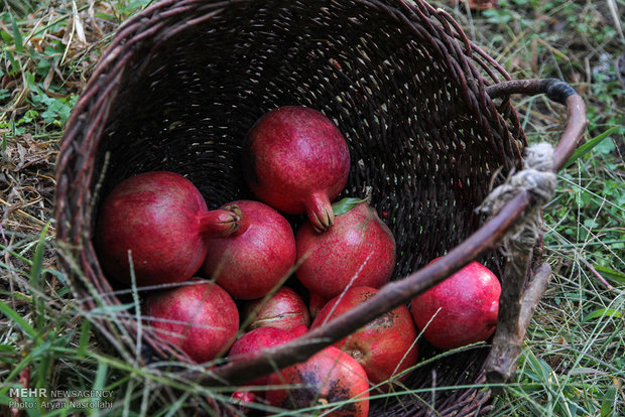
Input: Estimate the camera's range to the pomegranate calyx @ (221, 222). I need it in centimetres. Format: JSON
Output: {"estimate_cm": 71.8}
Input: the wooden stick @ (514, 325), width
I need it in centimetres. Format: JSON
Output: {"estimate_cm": 2.3}
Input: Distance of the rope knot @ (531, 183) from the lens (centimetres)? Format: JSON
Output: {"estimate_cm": 59.5}
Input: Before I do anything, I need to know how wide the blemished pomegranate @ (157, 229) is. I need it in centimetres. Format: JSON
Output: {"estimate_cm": 9.1}
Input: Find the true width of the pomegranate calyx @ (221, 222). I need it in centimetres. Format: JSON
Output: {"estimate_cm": 2.3}
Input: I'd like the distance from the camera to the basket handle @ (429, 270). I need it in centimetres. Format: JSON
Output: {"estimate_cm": 57.5}
